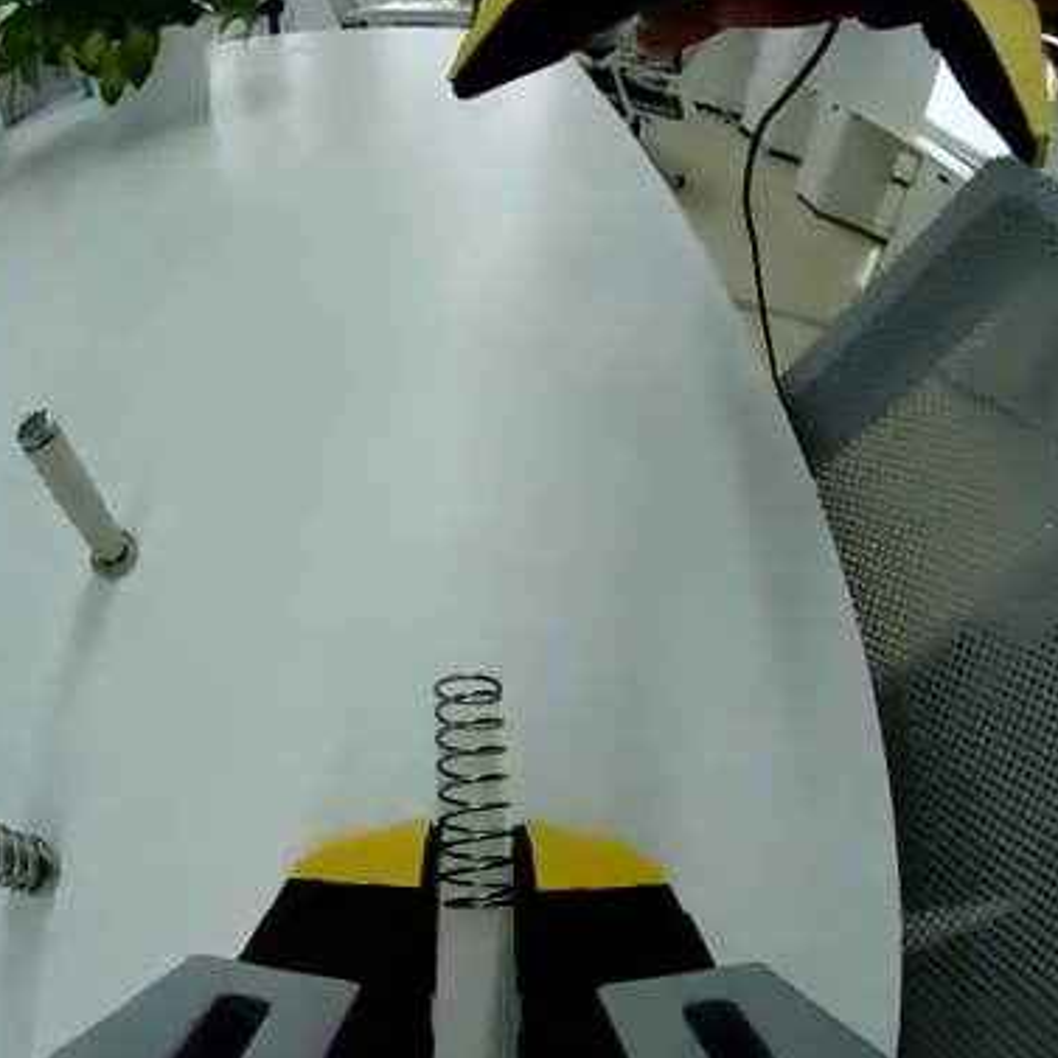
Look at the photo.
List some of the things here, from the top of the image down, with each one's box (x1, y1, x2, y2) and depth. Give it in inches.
1. gray mesh chair: [581, 28, 688, 191]; 75.7 in
2. white cylindrical rod: [17, 410, 138, 578]; 4.5 in

